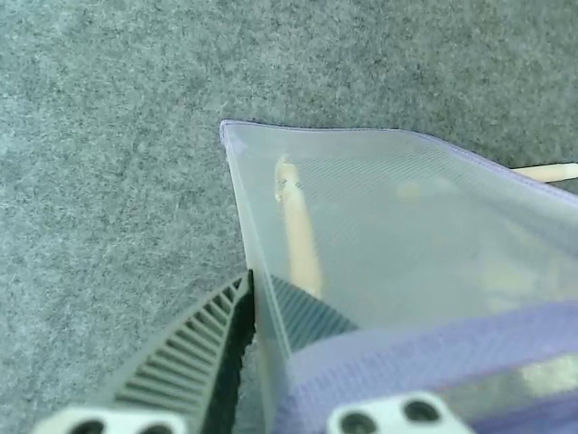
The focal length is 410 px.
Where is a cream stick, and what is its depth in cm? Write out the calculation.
Pixel: (299, 226)
Edges: (285, 230), (311, 226)
Size in the image = sqrt((311 - 285)^2 + (230 - 226)^2) = 26 px
Real size ≈ 1.2 cm
Distance from the camera = focal length * real size / size in the image = 410 * 1.2 / 26 = 18.9 cm
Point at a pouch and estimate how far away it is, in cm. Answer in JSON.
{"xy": [406, 235], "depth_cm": 18.5}
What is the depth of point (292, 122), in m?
0.262
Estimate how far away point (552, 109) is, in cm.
29.4
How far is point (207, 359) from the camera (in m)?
0.072
